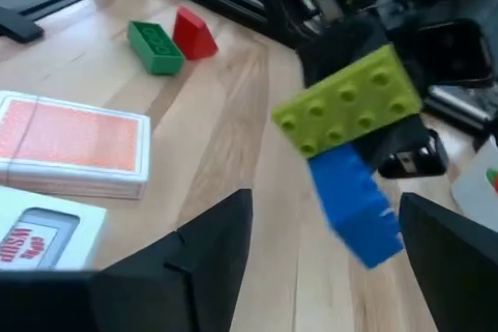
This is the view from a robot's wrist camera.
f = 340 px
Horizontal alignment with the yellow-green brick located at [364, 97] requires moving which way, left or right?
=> Right
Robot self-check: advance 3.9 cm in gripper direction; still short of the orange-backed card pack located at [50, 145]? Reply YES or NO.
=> YES
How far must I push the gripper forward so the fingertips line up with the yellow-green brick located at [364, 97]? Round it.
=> 0.05 m
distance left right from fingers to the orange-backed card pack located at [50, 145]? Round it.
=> Left: 0.16 m
